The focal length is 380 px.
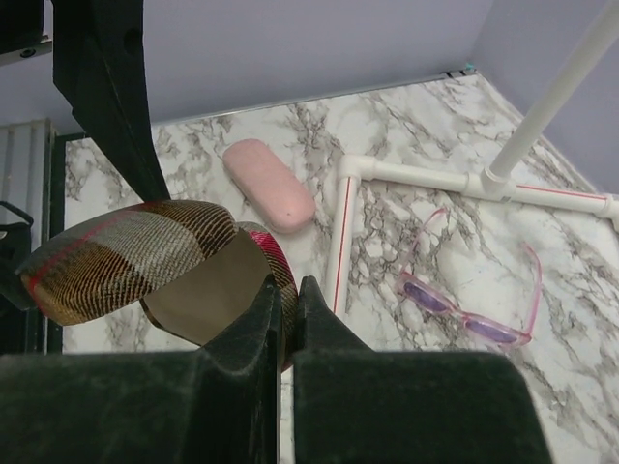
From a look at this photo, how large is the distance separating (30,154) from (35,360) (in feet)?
2.061

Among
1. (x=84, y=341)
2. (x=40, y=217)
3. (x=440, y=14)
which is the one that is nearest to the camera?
(x=84, y=341)

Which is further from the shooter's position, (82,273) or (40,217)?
(40,217)

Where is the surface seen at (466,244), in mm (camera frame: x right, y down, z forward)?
(198, 12, 485)

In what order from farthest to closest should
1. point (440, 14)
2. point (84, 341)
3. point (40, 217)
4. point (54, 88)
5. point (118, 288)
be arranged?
point (440, 14) > point (54, 88) > point (40, 217) > point (84, 341) > point (118, 288)

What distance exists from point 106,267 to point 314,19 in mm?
577

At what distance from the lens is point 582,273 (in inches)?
18.58

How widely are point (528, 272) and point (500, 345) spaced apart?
0.364 ft

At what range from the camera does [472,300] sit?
443 millimetres

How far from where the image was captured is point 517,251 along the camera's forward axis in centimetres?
48.4

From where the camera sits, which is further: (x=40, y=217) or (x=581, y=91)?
(x=581, y=91)

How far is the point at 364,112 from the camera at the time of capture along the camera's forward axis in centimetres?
61.3

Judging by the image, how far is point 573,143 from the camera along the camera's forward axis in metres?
0.582

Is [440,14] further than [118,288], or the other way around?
[440,14]

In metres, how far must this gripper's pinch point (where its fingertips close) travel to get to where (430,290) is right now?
0.283

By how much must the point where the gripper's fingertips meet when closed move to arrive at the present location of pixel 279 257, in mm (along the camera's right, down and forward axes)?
(-6, -11, -14)

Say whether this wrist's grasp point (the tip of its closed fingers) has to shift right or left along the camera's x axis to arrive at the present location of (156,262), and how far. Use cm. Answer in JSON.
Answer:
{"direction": "left", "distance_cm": 3.7}

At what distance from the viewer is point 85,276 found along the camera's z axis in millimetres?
103

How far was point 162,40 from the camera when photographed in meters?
0.520

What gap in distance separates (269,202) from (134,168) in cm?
31.1

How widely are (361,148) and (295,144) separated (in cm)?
9.8

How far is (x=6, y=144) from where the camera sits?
0.531 metres

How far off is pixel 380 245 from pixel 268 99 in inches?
13.45

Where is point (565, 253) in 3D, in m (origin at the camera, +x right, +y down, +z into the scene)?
(0.328, 0.025, 0.487)

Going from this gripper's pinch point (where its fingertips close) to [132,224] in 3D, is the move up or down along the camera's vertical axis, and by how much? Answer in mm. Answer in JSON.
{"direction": "up", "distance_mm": 23}

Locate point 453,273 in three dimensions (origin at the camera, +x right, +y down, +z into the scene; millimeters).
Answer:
(171, 47, 461)

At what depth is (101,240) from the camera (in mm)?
112
